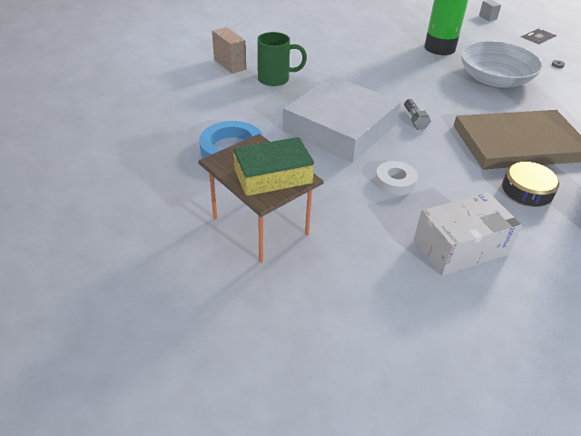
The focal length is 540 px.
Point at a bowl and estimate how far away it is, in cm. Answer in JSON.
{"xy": [500, 64], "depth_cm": 124.9}
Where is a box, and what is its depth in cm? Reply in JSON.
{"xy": [519, 138], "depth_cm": 99.9}
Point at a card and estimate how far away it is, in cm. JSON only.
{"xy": [538, 36], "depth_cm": 138.5}
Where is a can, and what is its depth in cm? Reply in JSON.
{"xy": [530, 184], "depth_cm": 88.3}
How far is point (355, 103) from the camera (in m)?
1.025
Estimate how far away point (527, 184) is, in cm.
88.3
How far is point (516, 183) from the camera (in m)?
0.887
